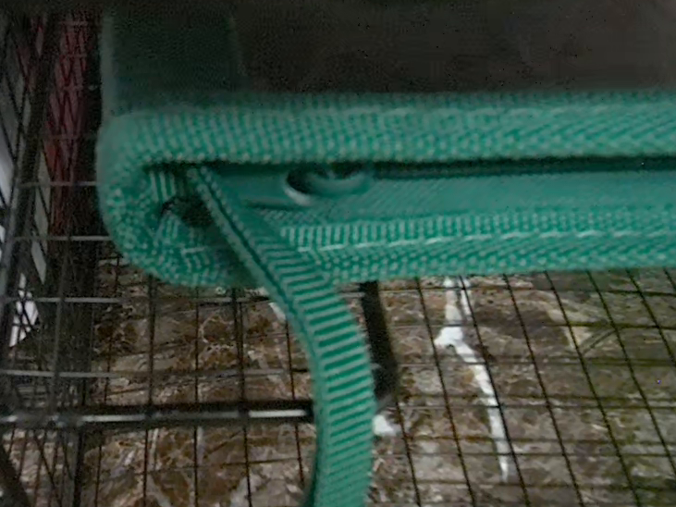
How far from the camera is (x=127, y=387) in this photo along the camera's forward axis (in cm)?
18.6

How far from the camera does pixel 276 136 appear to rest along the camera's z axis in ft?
0.284

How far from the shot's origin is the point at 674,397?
0.729ft

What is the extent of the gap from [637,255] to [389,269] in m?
0.039

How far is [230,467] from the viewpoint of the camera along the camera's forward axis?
0.176 m

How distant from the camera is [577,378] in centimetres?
22.0

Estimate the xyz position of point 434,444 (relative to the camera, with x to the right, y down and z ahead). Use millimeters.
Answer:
(27, 55, 195)

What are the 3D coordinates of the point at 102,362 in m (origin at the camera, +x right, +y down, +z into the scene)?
(-0.077, 0.033, 0.191)

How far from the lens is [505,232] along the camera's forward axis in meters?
0.109

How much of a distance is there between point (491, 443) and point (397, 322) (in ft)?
0.156

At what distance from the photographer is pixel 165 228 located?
9.6 centimetres

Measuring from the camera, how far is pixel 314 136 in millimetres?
88

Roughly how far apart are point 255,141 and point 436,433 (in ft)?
0.444

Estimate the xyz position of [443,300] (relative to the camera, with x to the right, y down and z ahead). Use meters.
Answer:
(0.034, 0.017, 0.233)

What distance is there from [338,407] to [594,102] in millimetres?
51

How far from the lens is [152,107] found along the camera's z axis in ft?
0.276
